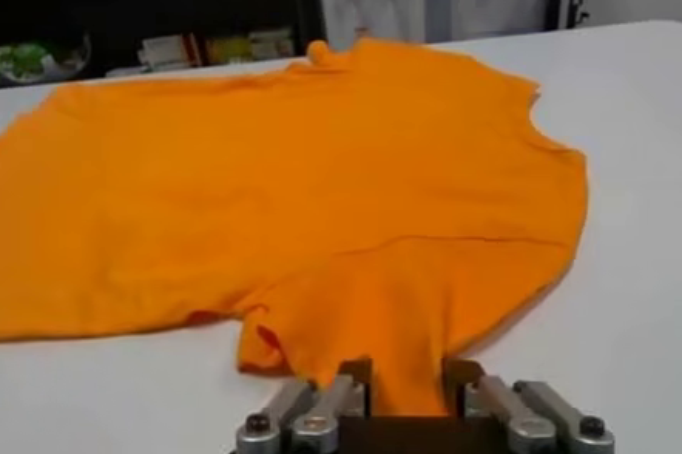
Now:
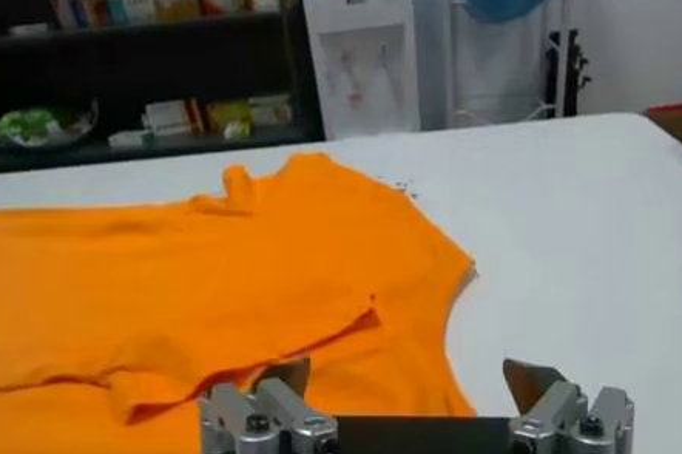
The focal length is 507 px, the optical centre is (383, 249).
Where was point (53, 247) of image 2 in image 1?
[167, 132]
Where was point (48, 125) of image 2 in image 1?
[43, 60]
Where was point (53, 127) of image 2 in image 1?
[48, 62]
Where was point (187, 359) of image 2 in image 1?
[349, 197]
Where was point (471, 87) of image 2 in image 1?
[471, 23]
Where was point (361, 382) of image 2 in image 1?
[508, 204]
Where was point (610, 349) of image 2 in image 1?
out of view
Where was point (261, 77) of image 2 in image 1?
[261, 12]
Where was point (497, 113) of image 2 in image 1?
hidden
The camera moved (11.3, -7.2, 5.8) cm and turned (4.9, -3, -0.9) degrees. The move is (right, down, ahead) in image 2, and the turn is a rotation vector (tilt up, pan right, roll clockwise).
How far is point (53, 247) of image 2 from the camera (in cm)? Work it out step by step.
Same point in image 1: (167, 132)
Lens distortion: small
With the camera's turn undone = (167, 132) rotated by (-4.9, 3, 0.9) degrees = (202, 176)
Parallax in x = 202 - 53 = 149 px
Pixels from centre = 202 - 383 = -181 px
Depth = (focal length * move right - pixels from centre * move ahead) / parallax = (507 * 11.3 - (-181) * 5.8) / 149 = (5729.1 - (-1049.8)) / 149 = 6778.9 / 149 = 45.5 cm
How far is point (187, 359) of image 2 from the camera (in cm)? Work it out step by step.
Same point in image 1: (349, 197)
Lens distortion: small
With the camera's turn undone = (349, 197) rotated by (-4.9, 3, 0.9) degrees = (376, 240)
Parallax in x = 376 - 187 = 189 px
Pixels from centre = 376 - 383 = -7 px
Depth = (focal length * move right - pixels from centre * move ahead) / parallax = (507 * 11.3 - (-7) * 5.8) / 189 = (5729.1 - (-40.6)) / 189 = 5769.7 / 189 = 30.5 cm
